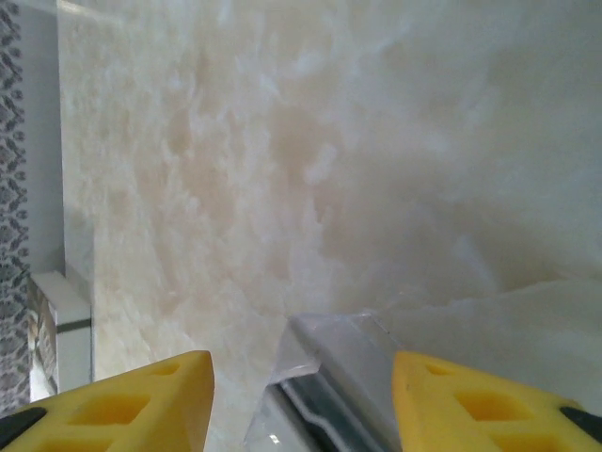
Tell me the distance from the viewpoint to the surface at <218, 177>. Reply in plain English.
It's about 26.2 cm away.

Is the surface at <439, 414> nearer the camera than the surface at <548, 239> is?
yes

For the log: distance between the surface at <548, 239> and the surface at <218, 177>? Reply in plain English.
Roughly 20.2 cm in a straight line.

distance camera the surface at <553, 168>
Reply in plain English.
It's about 12.5 cm away.

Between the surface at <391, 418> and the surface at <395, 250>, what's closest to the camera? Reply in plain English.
Pretty sure it's the surface at <391, 418>.

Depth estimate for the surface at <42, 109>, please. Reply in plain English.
The surface at <42, 109> sits about 56.5 cm away.

